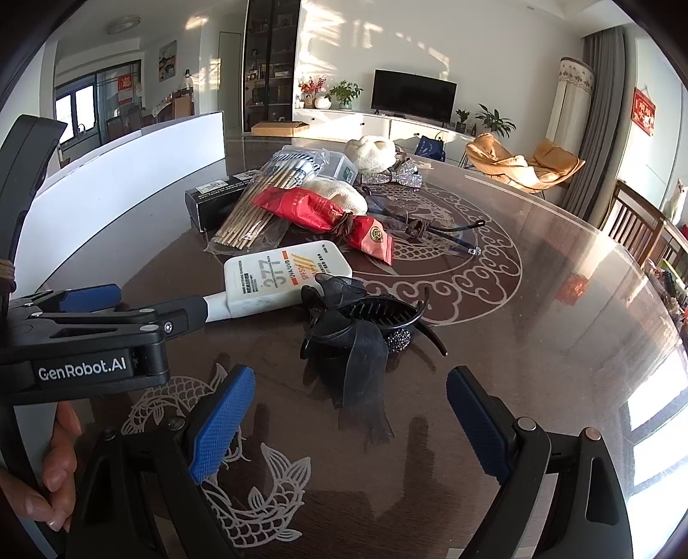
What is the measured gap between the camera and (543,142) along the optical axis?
5.013 feet

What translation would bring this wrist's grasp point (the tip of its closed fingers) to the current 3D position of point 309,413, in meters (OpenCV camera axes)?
(-0.022, 0.024, -0.006)

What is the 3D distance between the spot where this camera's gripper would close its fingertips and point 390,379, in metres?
0.028

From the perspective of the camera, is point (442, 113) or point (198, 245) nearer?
point (198, 245)

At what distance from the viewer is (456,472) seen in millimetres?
103

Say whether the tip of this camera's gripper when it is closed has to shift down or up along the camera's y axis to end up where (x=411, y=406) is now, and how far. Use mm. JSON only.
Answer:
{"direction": "down", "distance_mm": 25}

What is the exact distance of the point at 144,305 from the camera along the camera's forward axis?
0.520 ft

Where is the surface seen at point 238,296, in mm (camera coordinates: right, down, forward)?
(-67, 2, 148)

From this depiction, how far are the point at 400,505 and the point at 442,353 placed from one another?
0.295 ft

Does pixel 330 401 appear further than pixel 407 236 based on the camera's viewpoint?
No

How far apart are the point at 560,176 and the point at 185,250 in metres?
2.178

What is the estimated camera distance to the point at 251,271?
166mm

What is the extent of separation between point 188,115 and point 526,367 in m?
4.851

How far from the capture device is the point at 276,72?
2387 millimetres

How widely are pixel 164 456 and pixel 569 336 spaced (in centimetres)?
27.7

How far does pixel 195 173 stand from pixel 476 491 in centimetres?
53.9

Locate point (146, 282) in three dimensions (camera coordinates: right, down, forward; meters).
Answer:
(-0.174, -0.009, 0.176)

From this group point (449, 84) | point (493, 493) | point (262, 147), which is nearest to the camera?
point (493, 493)

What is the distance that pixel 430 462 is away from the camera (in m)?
0.107

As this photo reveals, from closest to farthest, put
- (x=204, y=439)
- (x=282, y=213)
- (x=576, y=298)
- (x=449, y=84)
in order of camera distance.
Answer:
(x=204, y=439), (x=282, y=213), (x=576, y=298), (x=449, y=84)

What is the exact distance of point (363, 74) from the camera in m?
2.248

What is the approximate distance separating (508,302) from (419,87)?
303.3cm

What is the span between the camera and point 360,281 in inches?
7.90

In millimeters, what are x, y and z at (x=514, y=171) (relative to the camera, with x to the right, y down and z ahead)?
(1056, -779, 1320)

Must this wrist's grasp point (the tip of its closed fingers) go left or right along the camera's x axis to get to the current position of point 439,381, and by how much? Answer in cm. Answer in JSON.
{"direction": "right", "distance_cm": 5.1}

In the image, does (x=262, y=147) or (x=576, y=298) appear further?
(x=262, y=147)

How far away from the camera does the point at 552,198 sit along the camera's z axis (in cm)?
204.5
